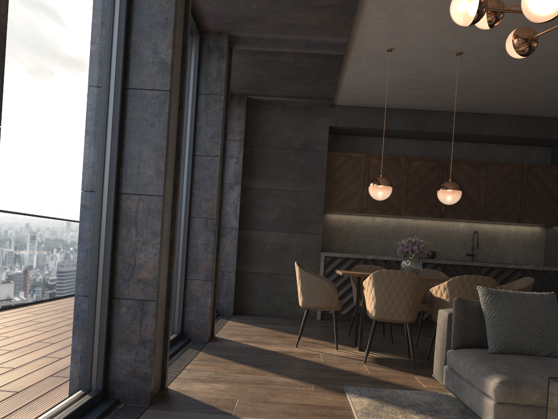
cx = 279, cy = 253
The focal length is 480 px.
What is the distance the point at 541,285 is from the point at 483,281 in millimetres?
3257

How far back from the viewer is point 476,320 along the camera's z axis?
3.25 metres

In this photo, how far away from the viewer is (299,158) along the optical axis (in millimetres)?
6877

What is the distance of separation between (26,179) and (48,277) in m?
0.45

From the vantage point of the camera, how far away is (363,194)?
6.99 meters

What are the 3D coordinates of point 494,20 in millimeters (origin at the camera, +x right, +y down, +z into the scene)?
(1317, -1424, 2941)

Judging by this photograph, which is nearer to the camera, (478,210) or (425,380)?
(425,380)

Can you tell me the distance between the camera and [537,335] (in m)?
3.02

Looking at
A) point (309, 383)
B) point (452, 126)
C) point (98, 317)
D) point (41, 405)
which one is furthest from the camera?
point (452, 126)

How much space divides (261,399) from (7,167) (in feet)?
6.46

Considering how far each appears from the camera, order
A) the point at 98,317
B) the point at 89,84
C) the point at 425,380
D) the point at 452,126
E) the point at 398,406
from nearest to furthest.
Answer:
the point at 89,84 → the point at 98,317 → the point at 398,406 → the point at 425,380 → the point at 452,126

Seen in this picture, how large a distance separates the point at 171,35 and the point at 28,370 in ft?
6.33

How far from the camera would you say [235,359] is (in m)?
4.03

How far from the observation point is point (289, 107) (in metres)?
6.88

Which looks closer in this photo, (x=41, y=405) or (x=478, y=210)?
(x=41, y=405)

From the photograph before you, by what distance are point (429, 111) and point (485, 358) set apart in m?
4.80

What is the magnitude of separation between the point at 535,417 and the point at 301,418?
1236 millimetres

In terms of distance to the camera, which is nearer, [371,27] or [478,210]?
[371,27]

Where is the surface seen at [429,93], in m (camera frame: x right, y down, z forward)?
(1.92, -2.04, 6.13)

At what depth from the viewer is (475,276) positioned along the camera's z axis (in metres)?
4.05

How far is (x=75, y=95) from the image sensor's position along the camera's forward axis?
224cm

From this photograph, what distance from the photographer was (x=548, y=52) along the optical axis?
4750 millimetres

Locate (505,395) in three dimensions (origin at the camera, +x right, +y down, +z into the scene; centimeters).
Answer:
(119, 74, 252)
